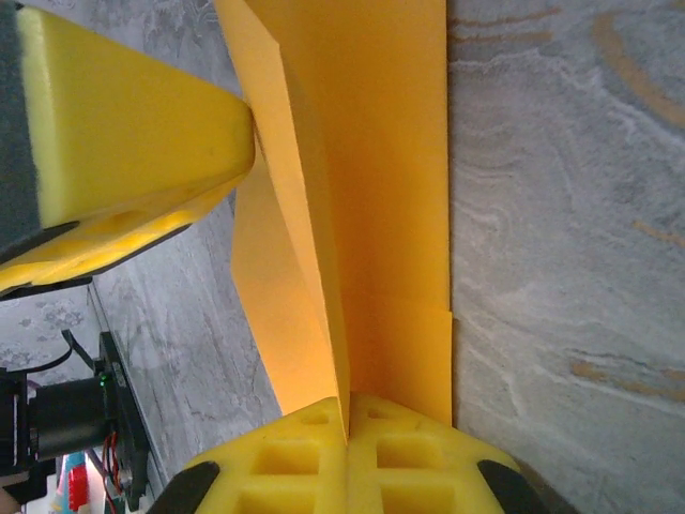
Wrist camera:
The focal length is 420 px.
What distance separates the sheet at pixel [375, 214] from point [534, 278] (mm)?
I'd say 35 mm.
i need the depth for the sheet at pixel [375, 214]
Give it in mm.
89 mm.
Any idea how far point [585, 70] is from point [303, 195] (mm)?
49 mm or so.
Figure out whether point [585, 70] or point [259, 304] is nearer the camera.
Pretty sure it's point [585, 70].
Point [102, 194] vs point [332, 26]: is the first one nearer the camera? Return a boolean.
True
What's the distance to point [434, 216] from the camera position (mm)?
I'd estimate 81 mm.
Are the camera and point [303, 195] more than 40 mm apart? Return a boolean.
True
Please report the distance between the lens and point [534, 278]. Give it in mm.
Looks like 67 mm.
